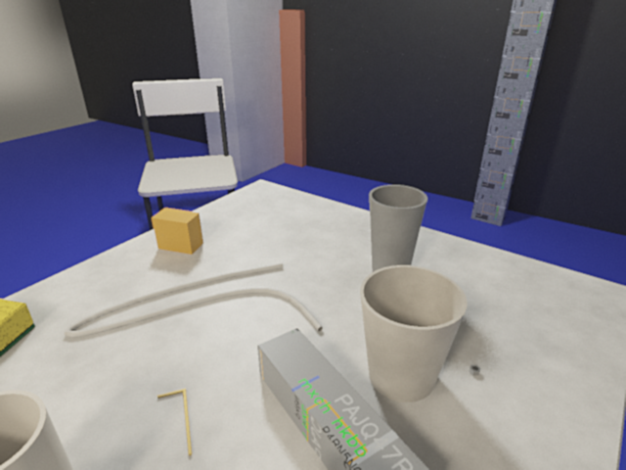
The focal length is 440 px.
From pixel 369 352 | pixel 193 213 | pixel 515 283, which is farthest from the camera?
pixel 193 213

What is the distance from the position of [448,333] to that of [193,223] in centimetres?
39.7

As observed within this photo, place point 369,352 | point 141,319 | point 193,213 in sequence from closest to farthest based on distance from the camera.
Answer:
1. point 369,352
2. point 141,319
3. point 193,213

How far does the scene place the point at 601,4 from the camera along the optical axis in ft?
6.996

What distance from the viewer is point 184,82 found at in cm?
211.9

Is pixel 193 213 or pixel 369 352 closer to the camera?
pixel 369 352

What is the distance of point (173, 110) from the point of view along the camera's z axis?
2.168m

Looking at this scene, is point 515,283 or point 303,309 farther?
point 515,283

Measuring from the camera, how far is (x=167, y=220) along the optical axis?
612 mm

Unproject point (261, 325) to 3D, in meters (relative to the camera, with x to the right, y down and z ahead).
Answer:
(-0.058, 0.103, 0.495)

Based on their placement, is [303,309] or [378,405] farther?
[303,309]

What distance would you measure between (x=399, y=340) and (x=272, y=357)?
4.64 inches

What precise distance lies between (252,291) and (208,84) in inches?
72.80

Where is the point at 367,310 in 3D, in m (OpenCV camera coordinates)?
(0.046, 0.064, 0.367)

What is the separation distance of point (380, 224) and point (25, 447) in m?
0.392

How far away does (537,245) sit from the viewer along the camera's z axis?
7.903 ft

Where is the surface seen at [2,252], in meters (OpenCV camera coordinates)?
(-1.682, 0.093, 2.365)

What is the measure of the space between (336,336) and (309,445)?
5.29 inches

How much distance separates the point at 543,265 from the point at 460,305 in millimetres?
292

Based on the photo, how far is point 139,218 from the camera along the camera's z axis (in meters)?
2.704

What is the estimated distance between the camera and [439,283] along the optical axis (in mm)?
408

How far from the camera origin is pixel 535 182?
2.635 meters

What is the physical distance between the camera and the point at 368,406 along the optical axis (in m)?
0.349
